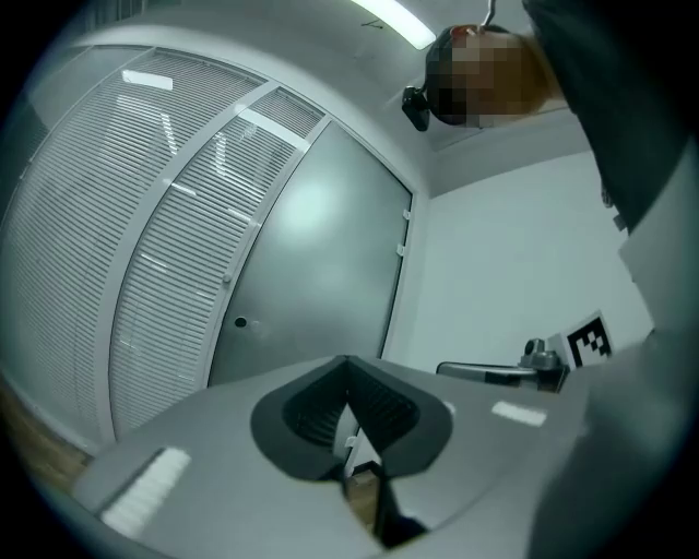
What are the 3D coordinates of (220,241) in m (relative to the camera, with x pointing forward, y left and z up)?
(0.511, 0.471, 0.126)

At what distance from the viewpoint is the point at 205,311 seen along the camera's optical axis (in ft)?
1.526

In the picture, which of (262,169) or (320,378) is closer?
(320,378)

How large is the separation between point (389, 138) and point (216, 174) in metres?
1.312

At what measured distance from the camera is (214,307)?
48.4cm

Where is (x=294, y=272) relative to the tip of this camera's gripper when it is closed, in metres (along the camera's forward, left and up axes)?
(0.582, 0.241, 0.069)

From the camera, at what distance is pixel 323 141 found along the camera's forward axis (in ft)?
2.616

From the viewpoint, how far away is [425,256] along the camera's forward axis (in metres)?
1.198

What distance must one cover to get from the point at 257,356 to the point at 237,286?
29.3cm

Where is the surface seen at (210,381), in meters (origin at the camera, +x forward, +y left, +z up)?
(0.460, 0.534, -0.410)

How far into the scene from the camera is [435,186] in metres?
1.455

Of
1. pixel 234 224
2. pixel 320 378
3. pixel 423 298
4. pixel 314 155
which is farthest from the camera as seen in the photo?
pixel 423 298

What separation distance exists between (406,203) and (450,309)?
32.86 inches

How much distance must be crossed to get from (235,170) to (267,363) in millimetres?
820

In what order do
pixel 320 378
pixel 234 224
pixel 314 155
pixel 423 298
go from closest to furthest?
pixel 320 378, pixel 234 224, pixel 314 155, pixel 423 298

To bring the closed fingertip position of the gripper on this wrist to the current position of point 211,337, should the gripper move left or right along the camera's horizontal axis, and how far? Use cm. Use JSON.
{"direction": "left", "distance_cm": 48.8}

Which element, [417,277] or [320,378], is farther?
[417,277]

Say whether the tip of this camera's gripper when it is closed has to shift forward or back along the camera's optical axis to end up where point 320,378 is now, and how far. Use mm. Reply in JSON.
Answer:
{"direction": "back", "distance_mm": 31}

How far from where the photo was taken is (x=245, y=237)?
560 mm

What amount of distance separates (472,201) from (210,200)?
155.7cm

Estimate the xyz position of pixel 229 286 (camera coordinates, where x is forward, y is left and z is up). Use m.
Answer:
(0.536, 0.440, -0.040)

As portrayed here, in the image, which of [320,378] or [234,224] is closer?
[320,378]

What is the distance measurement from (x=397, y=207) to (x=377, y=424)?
122.8 centimetres

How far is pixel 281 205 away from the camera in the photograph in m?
0.667

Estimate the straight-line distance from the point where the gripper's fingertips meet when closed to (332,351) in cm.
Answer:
74.1

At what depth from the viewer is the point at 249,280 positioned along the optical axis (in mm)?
592

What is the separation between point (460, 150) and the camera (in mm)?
1339
